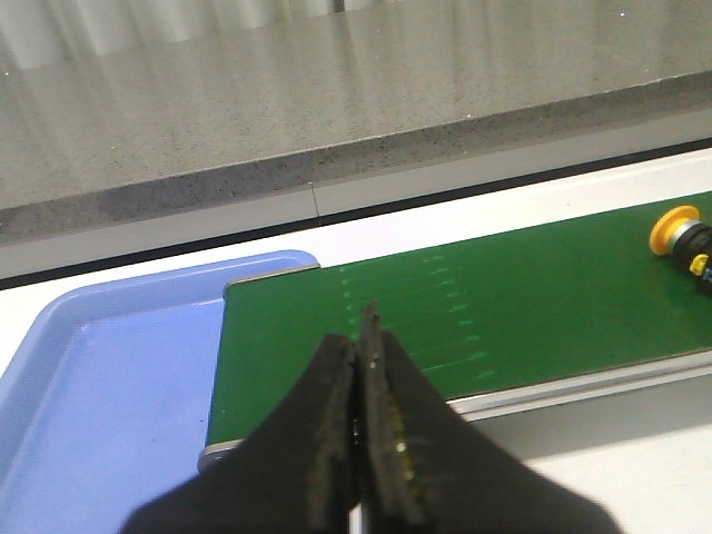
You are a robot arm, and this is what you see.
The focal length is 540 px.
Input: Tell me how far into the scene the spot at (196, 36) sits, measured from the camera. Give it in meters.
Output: 1.131
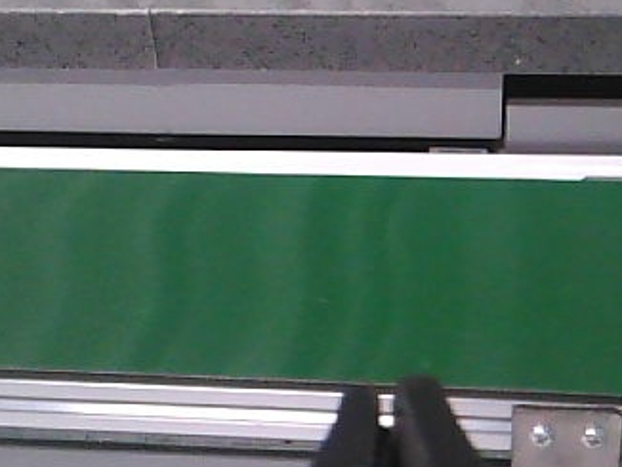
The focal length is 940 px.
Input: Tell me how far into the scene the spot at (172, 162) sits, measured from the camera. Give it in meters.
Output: 0.620
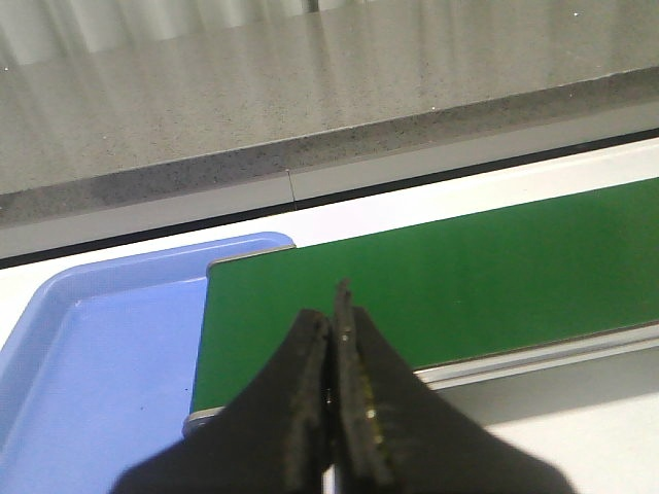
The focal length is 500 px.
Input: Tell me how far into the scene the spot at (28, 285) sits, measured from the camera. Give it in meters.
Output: 0.574
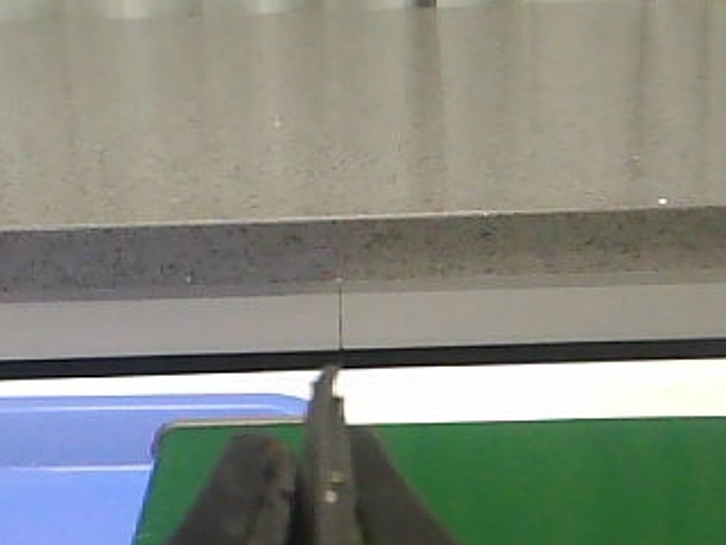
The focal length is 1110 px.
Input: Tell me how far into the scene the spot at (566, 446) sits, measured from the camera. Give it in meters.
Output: 0.448
